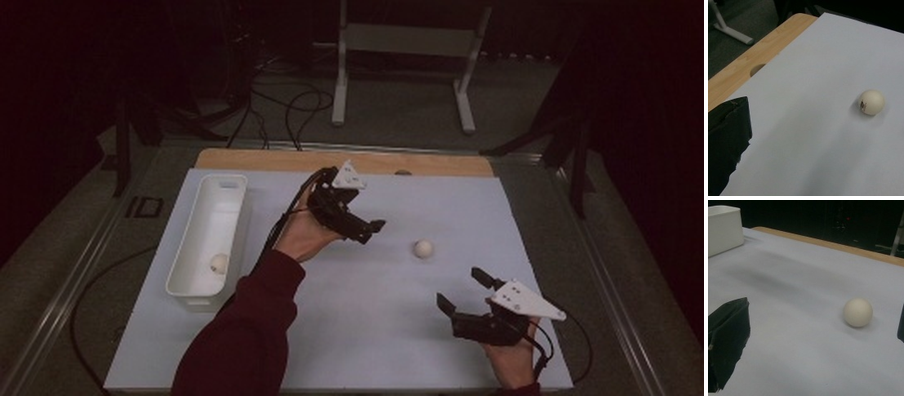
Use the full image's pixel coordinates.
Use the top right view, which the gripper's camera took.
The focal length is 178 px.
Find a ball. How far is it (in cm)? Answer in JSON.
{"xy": [871, 101], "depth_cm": 26.5}
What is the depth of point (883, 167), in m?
0.24
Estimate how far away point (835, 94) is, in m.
0.32
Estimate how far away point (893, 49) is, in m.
0.38
